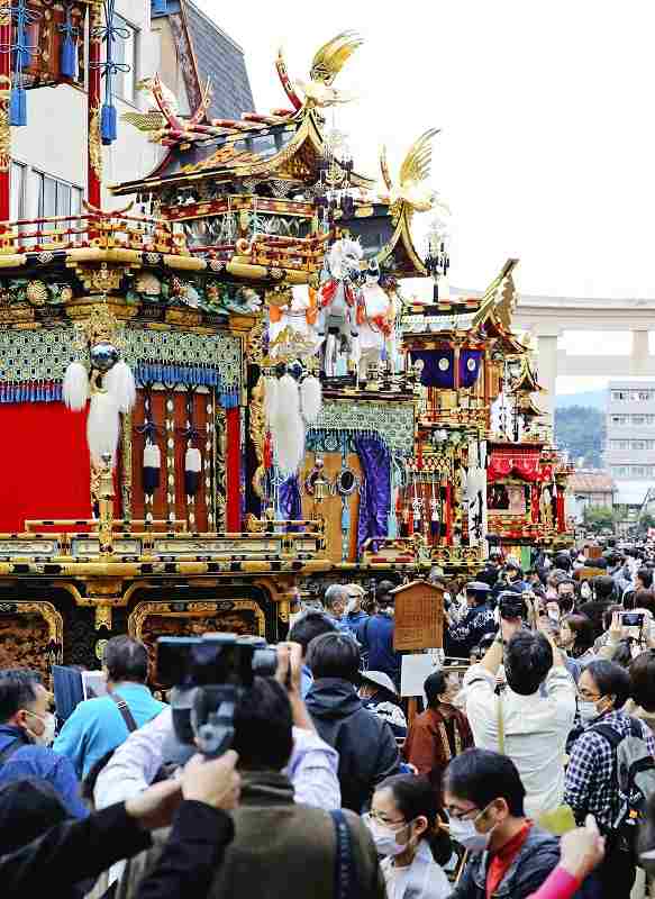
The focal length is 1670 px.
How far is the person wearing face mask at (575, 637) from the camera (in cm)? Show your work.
Opposite edges: (577, 613), (577, 661)
Actual span ≈ 34.8 cm
Span in the image = 661 - 613 = 48 px
Depth = focal length * actual span / span in the image = 1670 * 34.8 / 48 = 1210.7 cm
